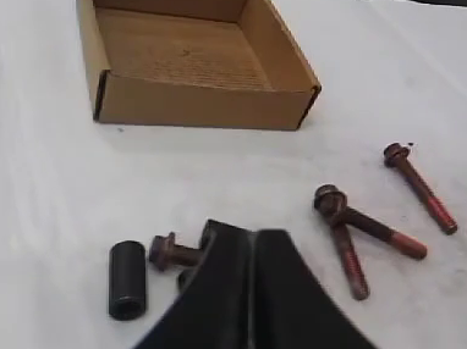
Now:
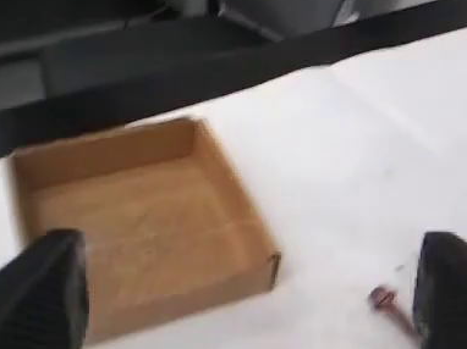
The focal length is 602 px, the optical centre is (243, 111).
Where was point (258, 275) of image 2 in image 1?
[297, 100]
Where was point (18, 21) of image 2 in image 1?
out of view
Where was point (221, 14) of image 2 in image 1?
out of view
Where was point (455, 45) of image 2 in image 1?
out of view
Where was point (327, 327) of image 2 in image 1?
[342, 166]
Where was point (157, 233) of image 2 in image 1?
[199, 65]
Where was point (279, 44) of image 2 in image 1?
out of view
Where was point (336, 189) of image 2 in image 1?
[362, 82]
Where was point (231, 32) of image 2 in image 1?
hidden
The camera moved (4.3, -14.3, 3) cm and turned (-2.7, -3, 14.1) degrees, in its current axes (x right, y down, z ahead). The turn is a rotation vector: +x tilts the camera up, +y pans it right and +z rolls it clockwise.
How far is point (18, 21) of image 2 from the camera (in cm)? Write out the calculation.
In image 1: out of view, so can't triangulate
Depth by eye: about 210.1 cm
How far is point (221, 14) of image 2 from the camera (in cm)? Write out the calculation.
In image 1: out of view, so can't triangulate
Depth by eye: about 137.6 cm
